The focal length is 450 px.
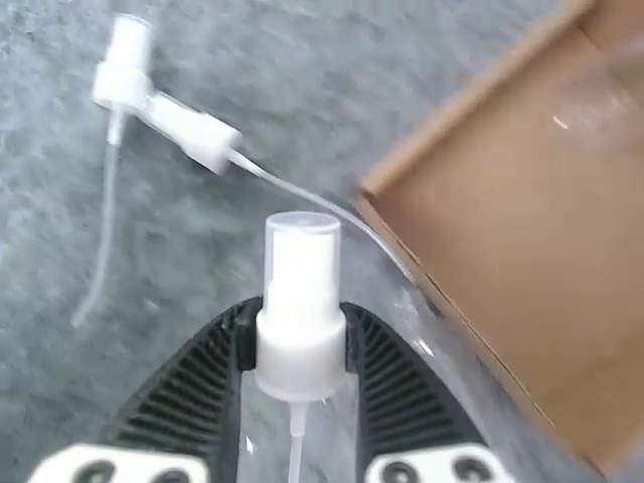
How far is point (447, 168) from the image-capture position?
0.241m

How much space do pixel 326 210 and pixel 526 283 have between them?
0.113 m

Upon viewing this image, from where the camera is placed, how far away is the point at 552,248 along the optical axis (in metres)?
0.243

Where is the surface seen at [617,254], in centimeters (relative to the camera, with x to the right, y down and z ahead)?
(15.3, 0.6, 24.3)

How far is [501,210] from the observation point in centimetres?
24.2

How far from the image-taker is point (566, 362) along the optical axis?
0.241m

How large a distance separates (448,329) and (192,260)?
13.7cm

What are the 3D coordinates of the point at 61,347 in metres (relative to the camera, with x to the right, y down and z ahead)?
(-0.134, 0.052, 0.227)

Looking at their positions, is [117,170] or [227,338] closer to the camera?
[227,338]

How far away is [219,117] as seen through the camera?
9.11 inches

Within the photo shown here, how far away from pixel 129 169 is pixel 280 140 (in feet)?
0.253

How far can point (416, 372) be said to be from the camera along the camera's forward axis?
0.337ft

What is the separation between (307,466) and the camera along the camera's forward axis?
0.234m

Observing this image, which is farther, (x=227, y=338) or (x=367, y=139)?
(x=367, y=139)

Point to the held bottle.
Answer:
[303, 443]

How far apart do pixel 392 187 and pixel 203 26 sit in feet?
0.414

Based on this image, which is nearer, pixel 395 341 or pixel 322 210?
pixel 395 341

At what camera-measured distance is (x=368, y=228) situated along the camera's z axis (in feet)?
0.769
